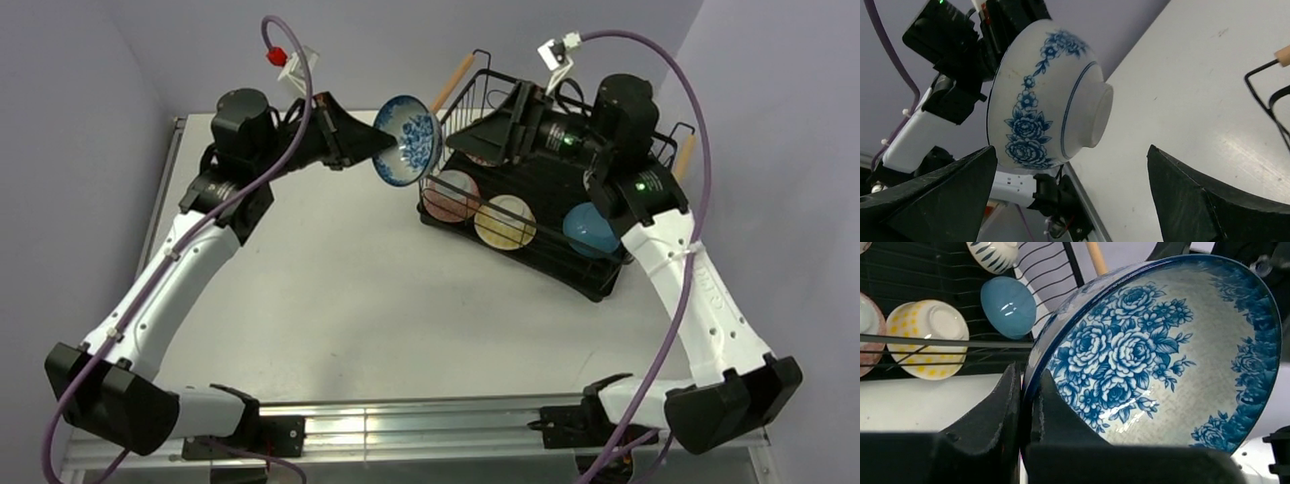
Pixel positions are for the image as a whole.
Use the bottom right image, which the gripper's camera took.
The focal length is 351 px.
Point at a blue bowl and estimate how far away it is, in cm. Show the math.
Location: (1008, 306)
Endpoints: (988, 281), (1030, 331)
Size in the image = sqrt((1030 - 988)^2 + (331 - 281)^2) = 65 px
True size ≈ 11.2 cm
Depth = focal length * true size / size in the image = 351 * 11.2 / 65 = 60.5 cm
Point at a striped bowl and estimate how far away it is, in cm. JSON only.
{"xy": [991, 243], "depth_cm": 60.6}
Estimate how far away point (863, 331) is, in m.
0.38
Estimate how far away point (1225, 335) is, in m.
0.16
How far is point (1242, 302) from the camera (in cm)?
14.5
